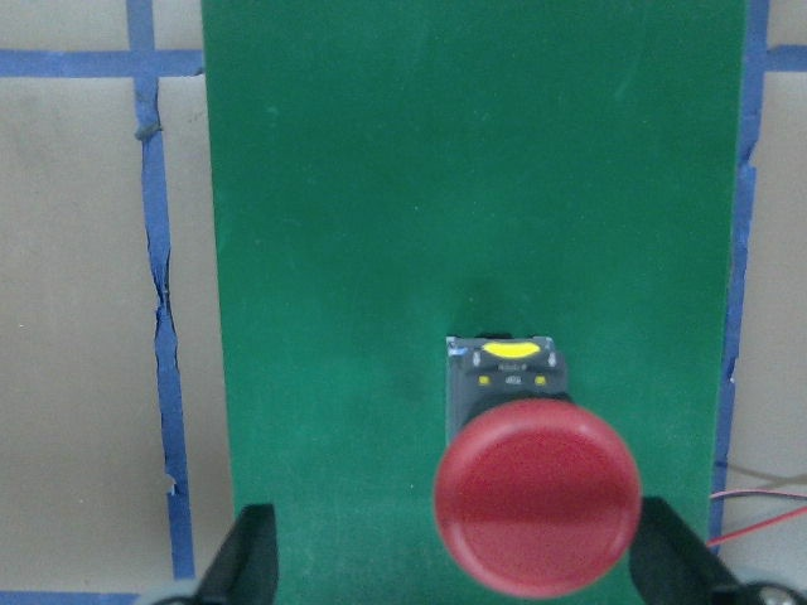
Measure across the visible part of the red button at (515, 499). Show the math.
Actual size: about 4.4 cm
Edge pixels: (435, 499), (639, 499)
Size in pixels = 639 - 435 = 204 px
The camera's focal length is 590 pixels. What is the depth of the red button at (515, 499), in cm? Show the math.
Depth = focal length * actual size / size in pixels = 590 * 4.4 / 204 = 12.7 cm
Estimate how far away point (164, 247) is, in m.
0.24
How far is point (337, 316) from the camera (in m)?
0.17
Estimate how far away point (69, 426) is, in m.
0.26
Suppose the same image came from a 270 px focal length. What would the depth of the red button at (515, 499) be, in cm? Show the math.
Depth = focal length * actual size / size in pixels = 270 * 4.4 / 204 = 5.8 cm
